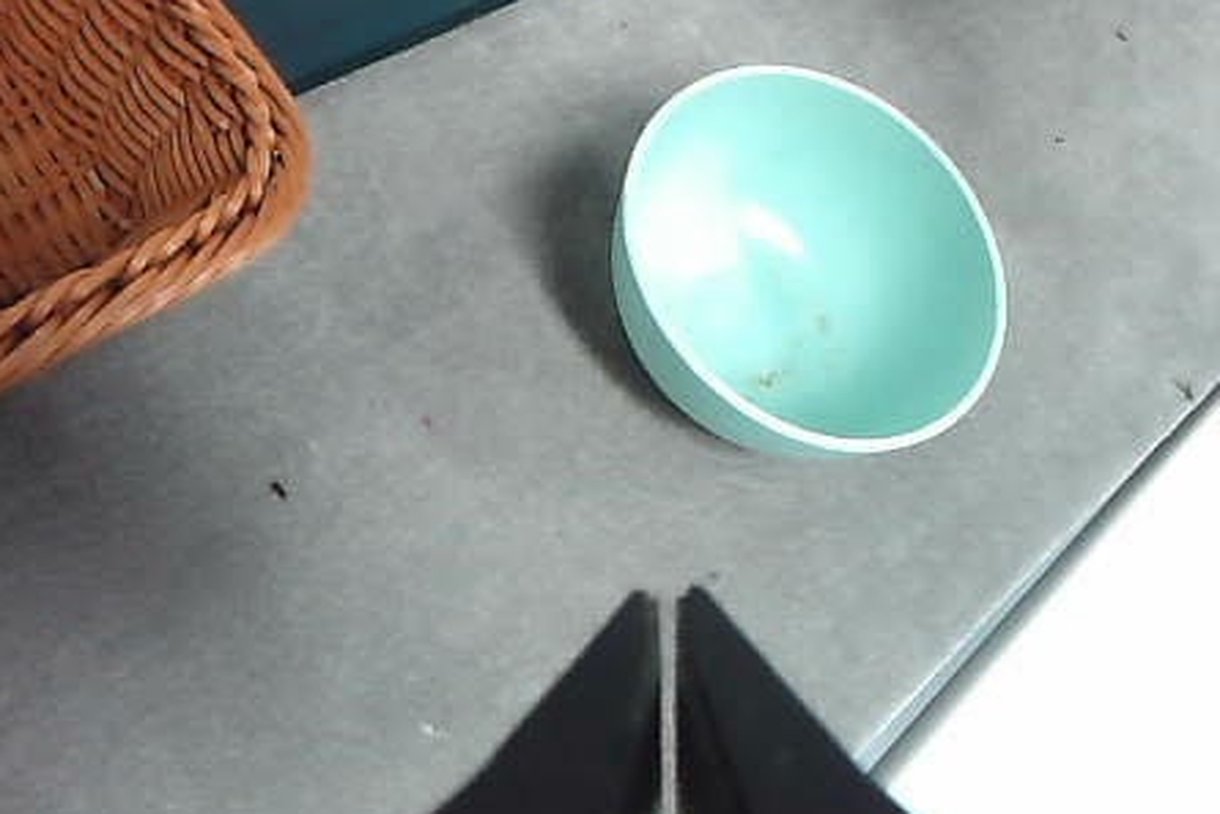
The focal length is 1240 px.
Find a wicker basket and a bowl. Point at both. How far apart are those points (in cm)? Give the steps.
Wicker basket: pixel (23, 80), depth ≈ 32.9 cm
Bowl: pixel (812, 256), depth ≈ 40.6 cm
Difference across the image ≈ 22.0 cm
Depth difference = 40.6 − 32.9 = 7.7 cm
Distance = √(difference across the image² + depth difference²) = √(22.0² + 7.7²) = 23.3 cm
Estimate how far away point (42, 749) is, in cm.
27.9
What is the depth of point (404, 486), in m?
0.333
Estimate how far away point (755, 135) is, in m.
0.390
